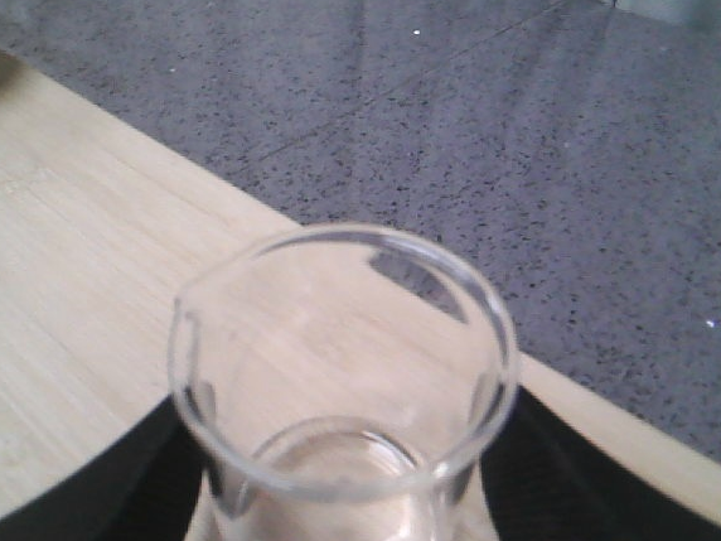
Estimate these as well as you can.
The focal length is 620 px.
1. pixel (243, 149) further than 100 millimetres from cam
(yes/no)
Yes
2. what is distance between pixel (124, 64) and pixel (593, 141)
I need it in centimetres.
Straight line: 23.8 centimetres.
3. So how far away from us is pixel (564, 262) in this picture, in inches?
The camera is 8.7 inches from pixel (564, 262).
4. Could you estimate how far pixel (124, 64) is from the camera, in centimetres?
Approximately 32.2 centimetres.
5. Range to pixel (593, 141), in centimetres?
Close to 28.5 centimetres.
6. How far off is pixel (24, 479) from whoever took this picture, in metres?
I'd estimate 0.134 metres.
